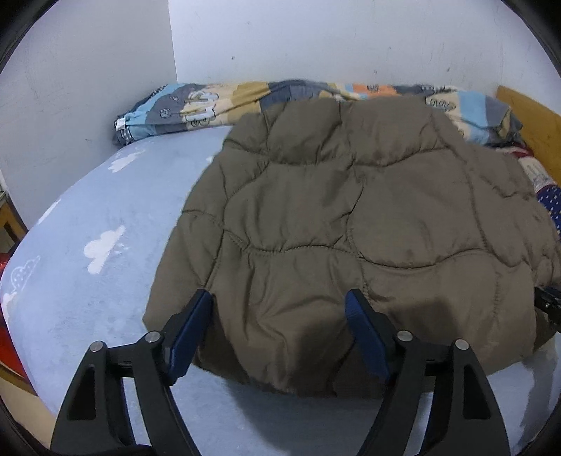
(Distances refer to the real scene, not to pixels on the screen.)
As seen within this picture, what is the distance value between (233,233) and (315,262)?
5.7cm

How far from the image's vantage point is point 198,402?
124 mm

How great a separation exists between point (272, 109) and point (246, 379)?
0.241 m

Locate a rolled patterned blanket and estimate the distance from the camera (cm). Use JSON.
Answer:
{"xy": [196, 105], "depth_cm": 61.3}

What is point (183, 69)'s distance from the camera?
2.890 feet

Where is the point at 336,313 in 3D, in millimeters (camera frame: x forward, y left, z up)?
(105, -30, -41)

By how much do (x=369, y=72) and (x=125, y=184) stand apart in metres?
1.130

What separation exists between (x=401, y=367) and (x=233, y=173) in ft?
0.589

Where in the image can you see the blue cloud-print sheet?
(88, 228)

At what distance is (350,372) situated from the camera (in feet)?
0.300

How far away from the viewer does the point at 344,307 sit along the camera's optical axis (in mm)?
106

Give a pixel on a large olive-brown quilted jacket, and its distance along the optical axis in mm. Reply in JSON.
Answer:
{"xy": [351, 217], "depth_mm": 139}

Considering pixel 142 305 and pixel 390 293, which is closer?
pixel 390 293

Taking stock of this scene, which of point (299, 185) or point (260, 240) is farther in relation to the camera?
point (299, 185)

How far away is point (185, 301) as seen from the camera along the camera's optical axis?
116 mm

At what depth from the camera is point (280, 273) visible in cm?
12.2

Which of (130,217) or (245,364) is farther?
(130,217)

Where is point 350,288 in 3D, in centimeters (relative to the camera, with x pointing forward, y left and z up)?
(11.0, -3.9, -2.9)

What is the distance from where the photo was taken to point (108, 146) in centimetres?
61.0

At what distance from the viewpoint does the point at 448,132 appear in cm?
14.9
